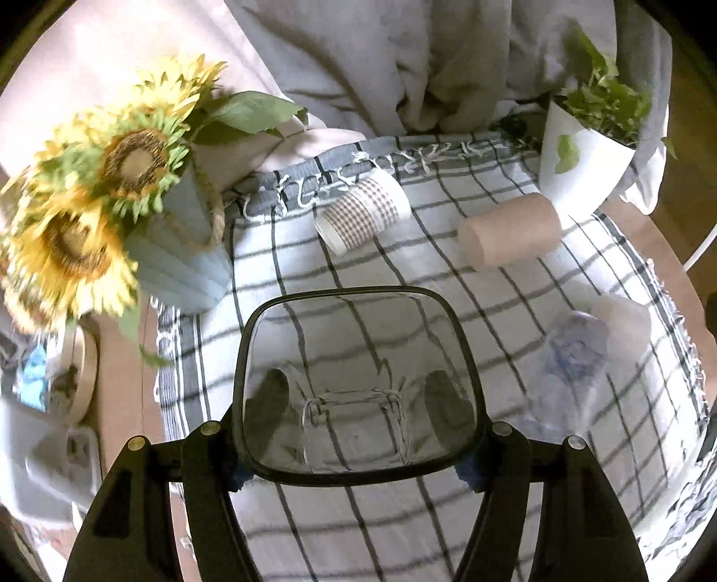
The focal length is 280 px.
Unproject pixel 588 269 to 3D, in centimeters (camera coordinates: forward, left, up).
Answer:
(26.1, -30.1, 4.5)

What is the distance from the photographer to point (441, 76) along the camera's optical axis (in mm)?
262

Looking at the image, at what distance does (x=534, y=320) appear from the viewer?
0.244 meters

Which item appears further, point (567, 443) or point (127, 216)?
point (127, 216)

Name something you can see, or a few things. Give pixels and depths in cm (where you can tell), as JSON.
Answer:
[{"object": "checked cloth", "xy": [422, 515], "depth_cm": 17.6}, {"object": "checked paper cup", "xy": [363, 210], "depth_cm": 27.1}, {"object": "sunflower vase", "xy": [179, 255], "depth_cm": 21.3}, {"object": "pink cup", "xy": [510, 233], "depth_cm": 23.5}, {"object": "clear square glass cup", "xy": [359, 340]}]

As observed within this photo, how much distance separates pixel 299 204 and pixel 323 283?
0.445 feet

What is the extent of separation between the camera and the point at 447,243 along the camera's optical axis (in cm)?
30.1

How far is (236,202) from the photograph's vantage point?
339 mm

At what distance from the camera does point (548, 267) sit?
27.1 cm

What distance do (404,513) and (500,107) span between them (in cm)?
58.0

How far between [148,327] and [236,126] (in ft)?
0.951

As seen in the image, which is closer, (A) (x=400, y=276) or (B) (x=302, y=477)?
(B) (x=302, y=477)

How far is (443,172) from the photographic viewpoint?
0.359m

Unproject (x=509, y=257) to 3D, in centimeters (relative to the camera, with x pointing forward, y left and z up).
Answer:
(25.2, -15.9, 4.9)

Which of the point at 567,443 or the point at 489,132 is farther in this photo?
the point at 489,132

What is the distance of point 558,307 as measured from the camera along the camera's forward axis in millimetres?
246

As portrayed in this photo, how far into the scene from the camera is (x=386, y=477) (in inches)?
2.72

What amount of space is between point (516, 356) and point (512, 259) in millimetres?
102
